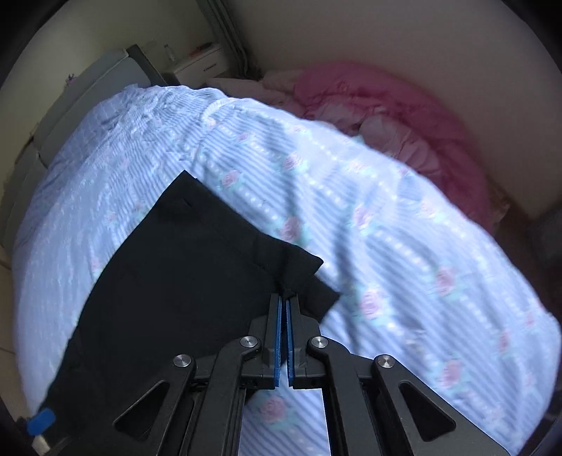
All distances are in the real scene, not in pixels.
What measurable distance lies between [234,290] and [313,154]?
0.505 ft

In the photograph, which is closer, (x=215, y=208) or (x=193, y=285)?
(x=193, y=285)

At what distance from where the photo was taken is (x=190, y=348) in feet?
0.462

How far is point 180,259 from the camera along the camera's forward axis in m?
0.175

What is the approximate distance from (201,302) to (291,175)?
13.6 cm

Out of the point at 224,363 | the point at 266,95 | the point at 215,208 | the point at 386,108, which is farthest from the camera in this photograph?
the point at 266,95

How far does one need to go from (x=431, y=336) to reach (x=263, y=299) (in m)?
0.126

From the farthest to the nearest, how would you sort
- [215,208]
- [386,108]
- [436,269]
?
[386,108], [215,208], [436,269]

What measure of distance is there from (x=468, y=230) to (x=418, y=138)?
60.5 centimetres

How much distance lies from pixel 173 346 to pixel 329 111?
87.5 centimetres

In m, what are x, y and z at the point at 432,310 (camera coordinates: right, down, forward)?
(0.106, 0.050, 0.124)

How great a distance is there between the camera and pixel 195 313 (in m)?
0.152

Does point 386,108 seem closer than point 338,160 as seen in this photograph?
No

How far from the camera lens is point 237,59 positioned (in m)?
1.141

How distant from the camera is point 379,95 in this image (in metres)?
0.628

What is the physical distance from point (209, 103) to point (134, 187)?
0.707ft

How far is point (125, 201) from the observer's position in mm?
251

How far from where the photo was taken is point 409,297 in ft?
0.436

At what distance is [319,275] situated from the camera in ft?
0.511

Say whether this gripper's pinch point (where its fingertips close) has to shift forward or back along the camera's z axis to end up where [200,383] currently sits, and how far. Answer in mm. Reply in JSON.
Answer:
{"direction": "back", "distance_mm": 71}

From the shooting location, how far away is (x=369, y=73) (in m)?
0.649

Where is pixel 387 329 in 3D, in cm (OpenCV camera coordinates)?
(7.1, 6.1, 12.7)

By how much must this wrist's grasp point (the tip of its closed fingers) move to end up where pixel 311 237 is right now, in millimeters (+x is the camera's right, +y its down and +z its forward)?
(20, -39, 39)

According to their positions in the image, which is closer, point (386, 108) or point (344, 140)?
point (344, 140)

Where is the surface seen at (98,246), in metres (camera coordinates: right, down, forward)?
(-0.268, 0.008, 0.228)

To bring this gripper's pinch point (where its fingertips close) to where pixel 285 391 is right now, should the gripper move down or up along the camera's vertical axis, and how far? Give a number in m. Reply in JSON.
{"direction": "down", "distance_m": 0.066}

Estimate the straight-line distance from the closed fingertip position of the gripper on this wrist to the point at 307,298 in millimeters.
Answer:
23
